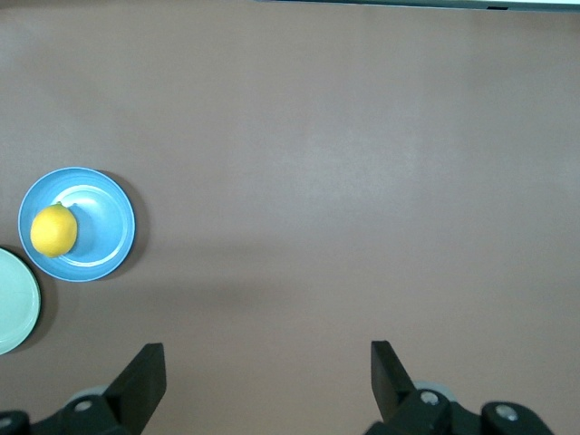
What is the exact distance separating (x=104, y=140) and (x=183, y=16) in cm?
25.6

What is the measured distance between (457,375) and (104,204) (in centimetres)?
71.6

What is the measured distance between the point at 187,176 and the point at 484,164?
1.746ft

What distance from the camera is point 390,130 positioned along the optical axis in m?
0.621

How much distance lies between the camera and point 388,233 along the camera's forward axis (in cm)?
63.2

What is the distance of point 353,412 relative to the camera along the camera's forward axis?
65.1cm

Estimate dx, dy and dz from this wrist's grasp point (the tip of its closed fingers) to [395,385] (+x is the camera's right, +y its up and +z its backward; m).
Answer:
(0.045, 0.005, 0.049)

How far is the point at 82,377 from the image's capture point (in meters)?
0.644

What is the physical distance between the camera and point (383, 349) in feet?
0.450

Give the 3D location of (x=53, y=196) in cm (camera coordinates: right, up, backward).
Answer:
(-42.2, 4.0, -61.5)

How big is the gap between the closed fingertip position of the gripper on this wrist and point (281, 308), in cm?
48.6

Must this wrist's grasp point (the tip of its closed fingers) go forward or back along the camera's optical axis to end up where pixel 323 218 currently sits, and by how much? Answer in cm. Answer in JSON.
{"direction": "forward", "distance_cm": 46.6}

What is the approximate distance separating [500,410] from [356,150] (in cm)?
55.7

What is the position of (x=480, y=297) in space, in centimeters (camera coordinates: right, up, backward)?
(34.6, -14.5, -64.0)

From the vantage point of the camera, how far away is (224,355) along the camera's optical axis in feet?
2.109

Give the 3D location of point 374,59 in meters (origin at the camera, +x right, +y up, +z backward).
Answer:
(0.145, 0.280, -0.613)

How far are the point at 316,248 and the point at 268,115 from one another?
0.251 metres

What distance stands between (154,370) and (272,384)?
0.566 metres

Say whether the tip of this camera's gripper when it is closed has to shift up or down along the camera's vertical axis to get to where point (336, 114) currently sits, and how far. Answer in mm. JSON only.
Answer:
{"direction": "up", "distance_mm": 244}

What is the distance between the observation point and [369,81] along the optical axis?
2.017ft

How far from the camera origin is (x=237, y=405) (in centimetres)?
64.9

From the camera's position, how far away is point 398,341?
0.644 meters
